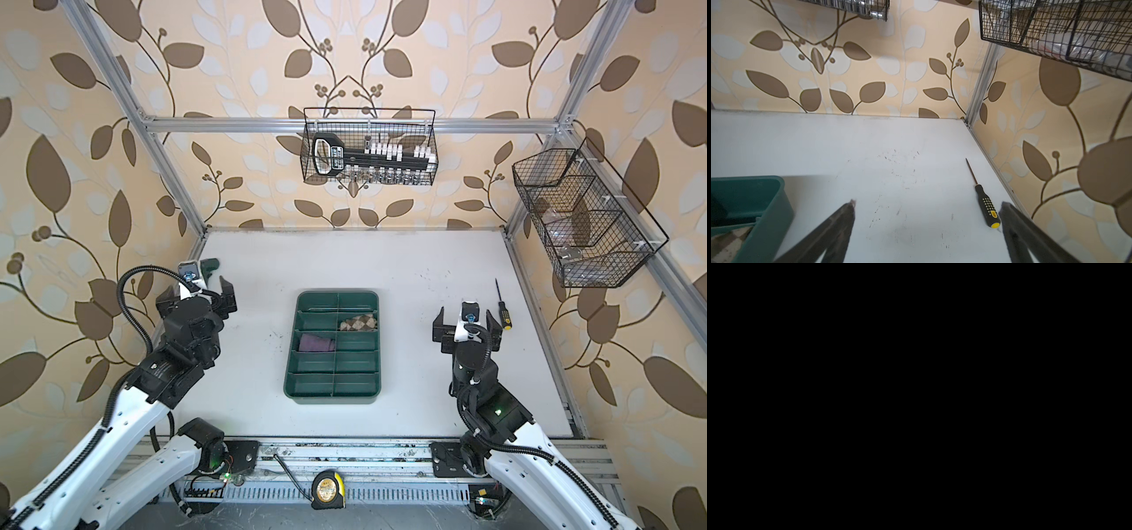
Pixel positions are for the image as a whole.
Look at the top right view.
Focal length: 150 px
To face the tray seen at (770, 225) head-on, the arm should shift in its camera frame down.
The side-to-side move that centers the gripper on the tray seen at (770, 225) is 0.23 m left.
